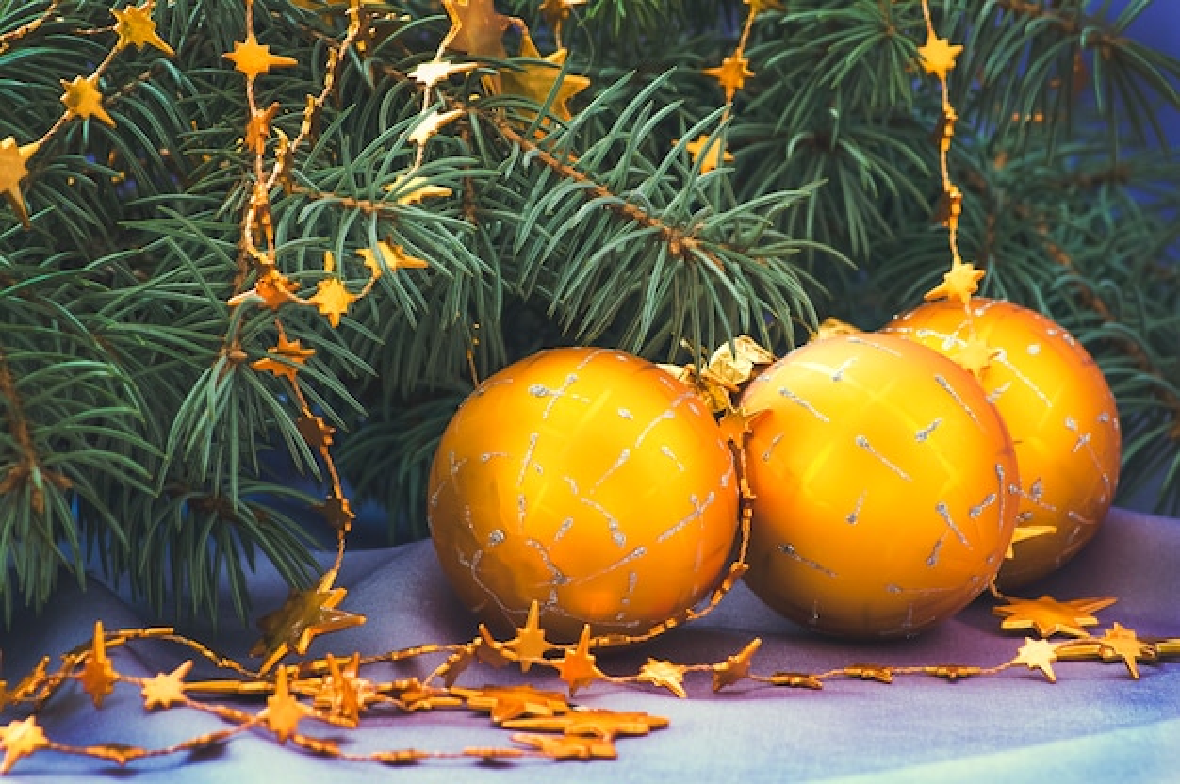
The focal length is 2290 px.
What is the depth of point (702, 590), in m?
0.451
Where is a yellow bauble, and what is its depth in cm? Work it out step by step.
Position in the image: (583, 496)
Edge pixels: (432, 496), (737, 496)
Apparent size = 737 − 432 = 305 px
Physical size ≈ 5.9 cm
Distance from the camera = focal length × physical size / apparent size = 2290 × 5.9 / 305 = 44.3 cm
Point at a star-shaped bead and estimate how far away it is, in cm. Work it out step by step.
Position in the image: (1050, 615)
Edge pixels: (992, 611), (1116, 600)
Apparent size = √((1116 − 992)² + (611 − 600)²) = 124 px
Physical size ≈ 2.6 cm
Distance from the camera = focal length × physical size / apparent size = 2290 × 2.6 / 124 = 48.0 cm
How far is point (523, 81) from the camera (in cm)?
46.4
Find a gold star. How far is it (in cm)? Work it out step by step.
Position in the image: (592, 722)
Edge pixels: (504, 722), (668, 722)
Apparent size = 668 − 504 = 164 px
Physical size ≈ 2.9 cm
Distance from the camera = focal length × physical size / apparent size = 2290 × 2.9 / 164 = 40.5 cm
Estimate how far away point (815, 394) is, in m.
0.454
